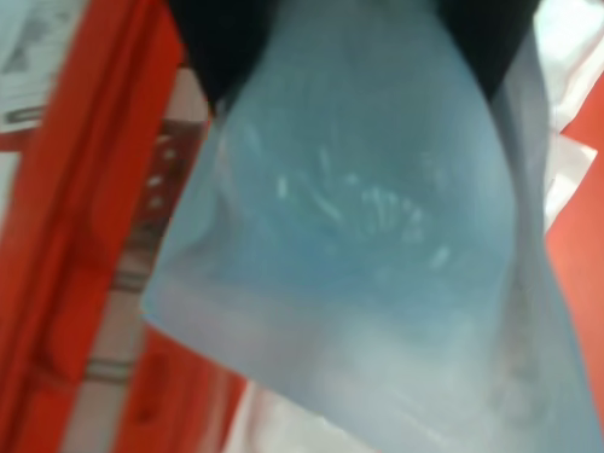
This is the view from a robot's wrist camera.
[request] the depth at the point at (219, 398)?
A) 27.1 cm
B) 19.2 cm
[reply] A
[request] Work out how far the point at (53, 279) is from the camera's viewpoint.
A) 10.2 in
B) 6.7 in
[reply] A
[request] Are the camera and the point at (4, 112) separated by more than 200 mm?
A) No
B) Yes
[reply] B
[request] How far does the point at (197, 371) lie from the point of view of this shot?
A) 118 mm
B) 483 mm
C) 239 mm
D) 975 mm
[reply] C
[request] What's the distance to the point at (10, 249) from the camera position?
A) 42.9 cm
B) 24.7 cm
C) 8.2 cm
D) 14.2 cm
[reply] B
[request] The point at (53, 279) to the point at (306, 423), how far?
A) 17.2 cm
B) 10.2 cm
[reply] B
